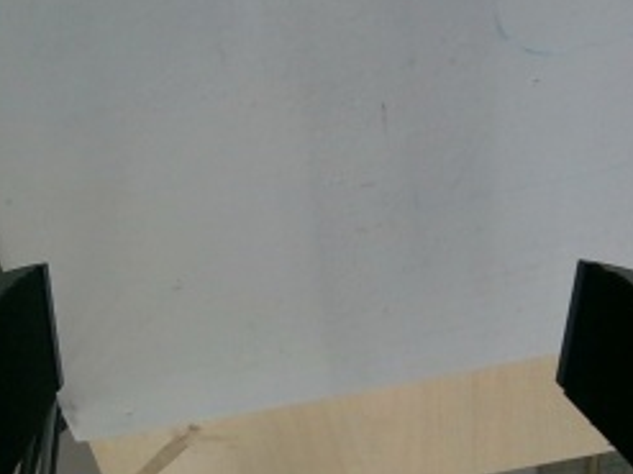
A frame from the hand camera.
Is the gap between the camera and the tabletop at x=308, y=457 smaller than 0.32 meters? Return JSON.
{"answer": false}
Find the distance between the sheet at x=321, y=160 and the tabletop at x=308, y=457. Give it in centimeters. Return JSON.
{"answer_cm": 24.2}
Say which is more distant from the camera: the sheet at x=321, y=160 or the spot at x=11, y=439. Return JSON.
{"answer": "sheet at x=321, y=160"}
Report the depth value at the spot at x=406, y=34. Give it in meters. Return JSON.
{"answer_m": 0.305}
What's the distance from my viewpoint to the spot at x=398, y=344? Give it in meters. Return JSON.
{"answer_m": 0.381}
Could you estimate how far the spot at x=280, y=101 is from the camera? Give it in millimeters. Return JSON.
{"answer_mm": 306}
